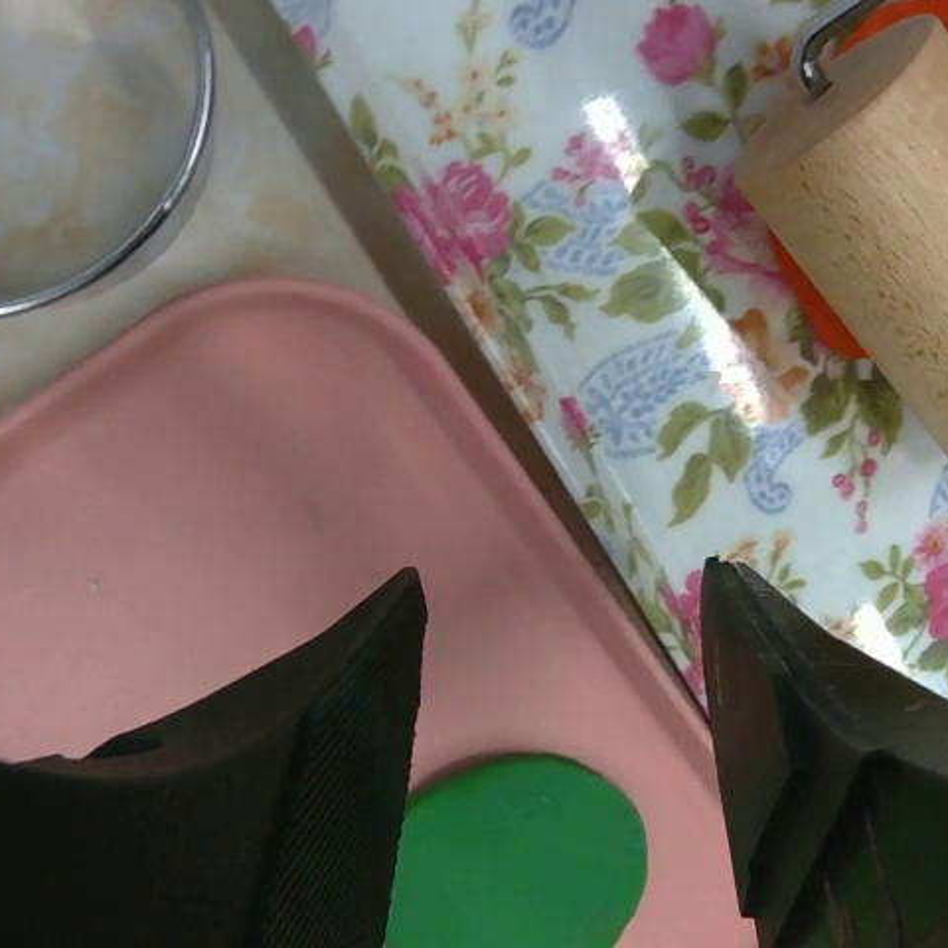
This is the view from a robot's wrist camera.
On the horizontal axis of the image, the wooden roller near x=883, y=172 is positioned relative to the gripper on the right.
from the camera's view, the wooden roller near x=883, y=172 is, relative to the floral tray near x=552, y=117, on the right.
Looking at the gripper, you'd find the pink board near x=261, y=459 off to the left in this shot.
The answer for where the pink board near x=261, y=459 is vertically in the image relative to the floral tray near x=552, y=117 is down.
Vertical direction of the wooden roller near x=883, y=172 from the pink board near x=261, y=459 in the frame: up
